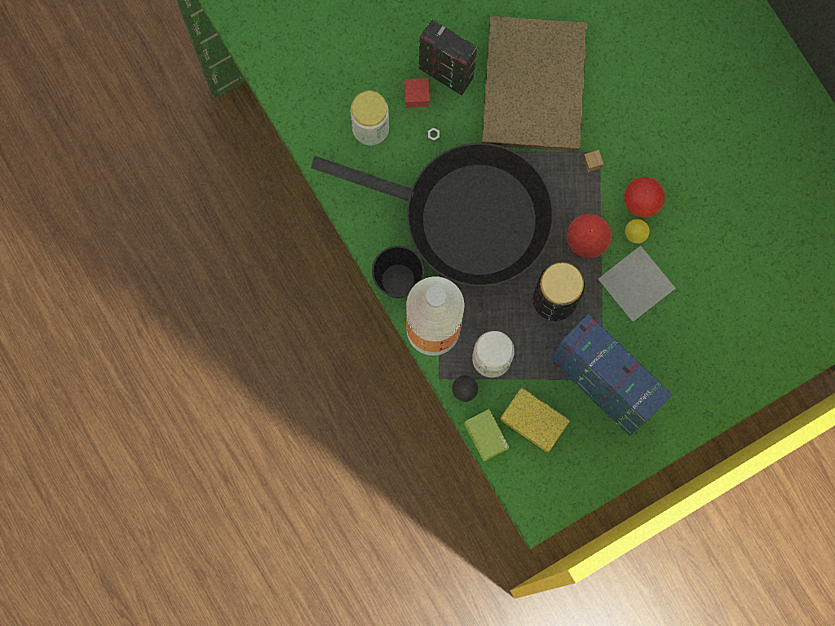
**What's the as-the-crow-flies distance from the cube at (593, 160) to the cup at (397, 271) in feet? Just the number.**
1.2

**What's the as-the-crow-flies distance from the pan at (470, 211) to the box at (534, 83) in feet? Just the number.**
0.8

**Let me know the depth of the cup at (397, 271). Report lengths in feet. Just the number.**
10.2

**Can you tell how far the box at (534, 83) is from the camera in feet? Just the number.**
10.3

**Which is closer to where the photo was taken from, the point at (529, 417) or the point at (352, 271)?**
point at (529, 417)

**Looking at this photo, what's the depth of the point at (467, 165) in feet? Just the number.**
10.3

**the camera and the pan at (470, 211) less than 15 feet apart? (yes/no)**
yes

